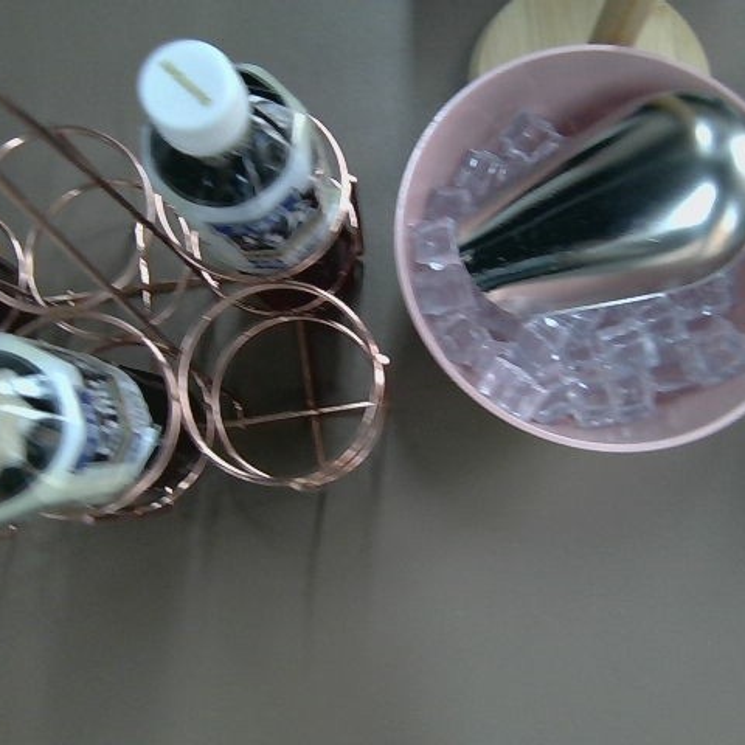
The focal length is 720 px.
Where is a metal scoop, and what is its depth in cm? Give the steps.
Position in the image: (654, 197)
Endpoints: (639, 102), (731, 260)
Size in the image = √((731 - 639)² + (260 - 102)²) = 183 px
True size ≈ 8.9 cm
Depth = focal length · true size / size in the image = 720 · 8.9 / 183 = 35.0 cm
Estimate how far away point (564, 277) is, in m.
0.342
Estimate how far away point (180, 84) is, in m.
0.226
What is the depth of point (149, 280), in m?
0.431
